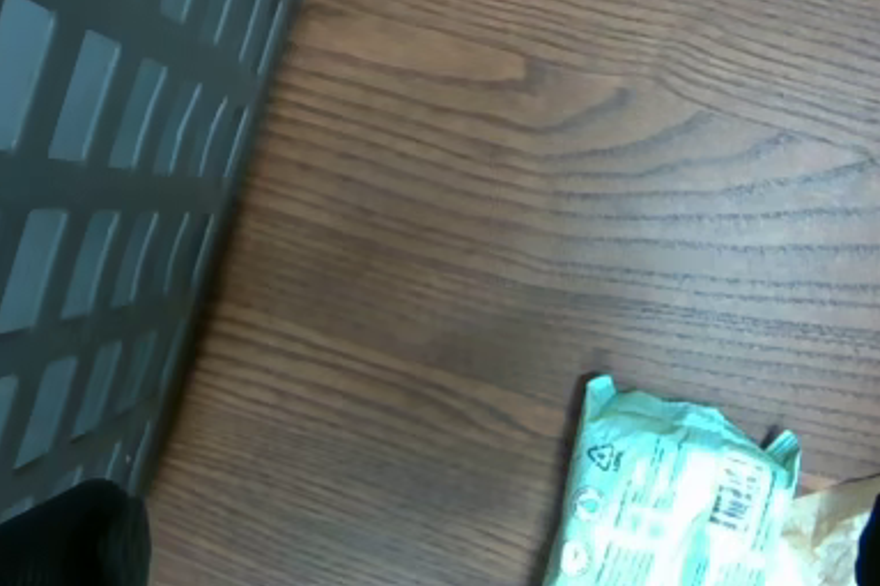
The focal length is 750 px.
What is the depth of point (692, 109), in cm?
27.7
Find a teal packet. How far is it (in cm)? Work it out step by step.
Pixel: (681, 490)
Edges: (561, 522), (763, 575)
Apparent size = √((763 − 561)² + (575 − 522)²) = 209 px
Actual size ≈ 7.1 cm
Depth = focal length × actual size ÷ apparent size = 750 × 7.1 ÷ 209 = 25.5 cm
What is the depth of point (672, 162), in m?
0.278
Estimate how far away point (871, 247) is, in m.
0.273
